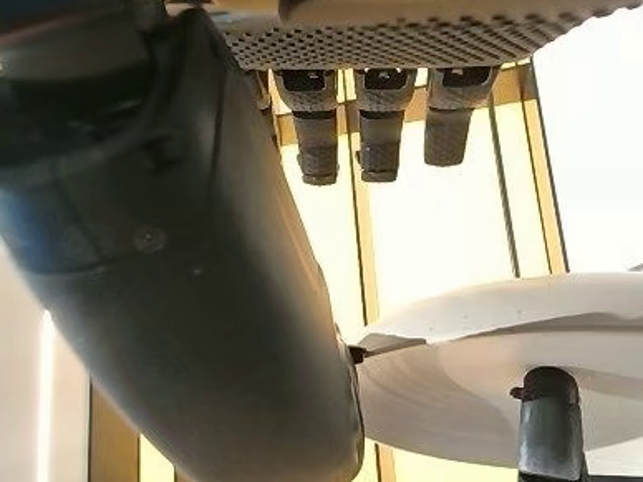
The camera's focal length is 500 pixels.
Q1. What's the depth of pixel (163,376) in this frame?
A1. 65 mm

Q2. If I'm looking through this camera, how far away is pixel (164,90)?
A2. 49 mm

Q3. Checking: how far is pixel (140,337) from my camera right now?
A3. 60 mm

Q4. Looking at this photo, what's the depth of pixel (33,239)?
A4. 52 mm

